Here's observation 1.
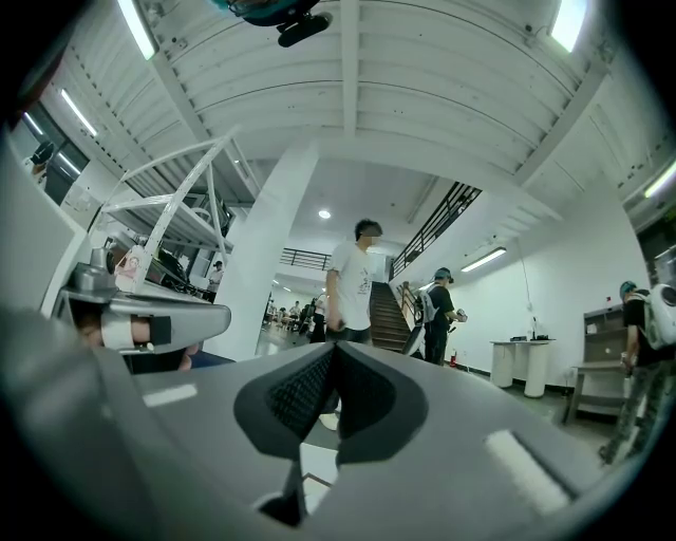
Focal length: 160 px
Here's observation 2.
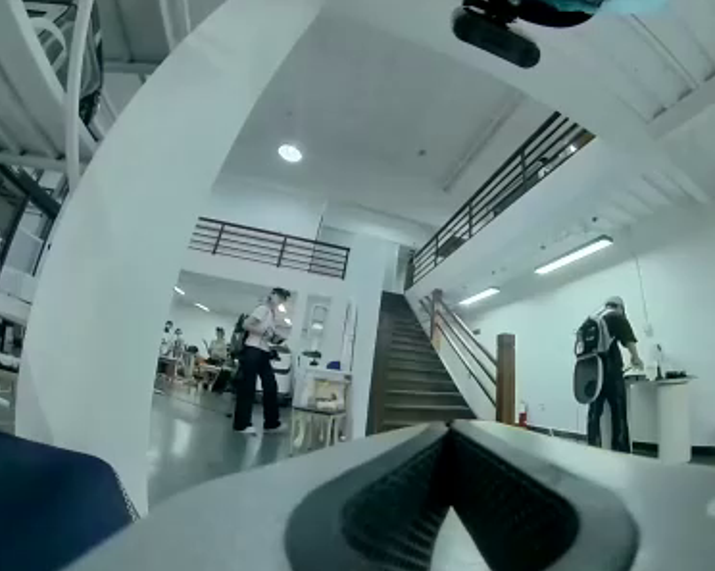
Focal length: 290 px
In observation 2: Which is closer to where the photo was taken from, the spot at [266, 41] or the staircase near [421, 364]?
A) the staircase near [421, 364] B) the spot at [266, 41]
B
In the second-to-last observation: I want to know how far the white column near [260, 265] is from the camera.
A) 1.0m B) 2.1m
A
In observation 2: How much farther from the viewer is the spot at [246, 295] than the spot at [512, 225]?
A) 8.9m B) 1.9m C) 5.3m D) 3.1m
D
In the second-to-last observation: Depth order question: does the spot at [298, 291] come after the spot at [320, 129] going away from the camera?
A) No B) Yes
B
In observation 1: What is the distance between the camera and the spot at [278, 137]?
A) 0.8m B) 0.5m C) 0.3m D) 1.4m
D
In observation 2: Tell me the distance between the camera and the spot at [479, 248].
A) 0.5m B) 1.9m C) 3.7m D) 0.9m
C
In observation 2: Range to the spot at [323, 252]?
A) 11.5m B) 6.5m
B
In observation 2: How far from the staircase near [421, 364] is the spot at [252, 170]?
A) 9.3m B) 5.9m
B
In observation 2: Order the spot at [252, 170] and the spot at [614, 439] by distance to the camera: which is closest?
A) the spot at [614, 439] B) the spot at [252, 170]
A
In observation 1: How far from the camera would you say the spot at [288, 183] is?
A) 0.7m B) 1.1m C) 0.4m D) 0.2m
B
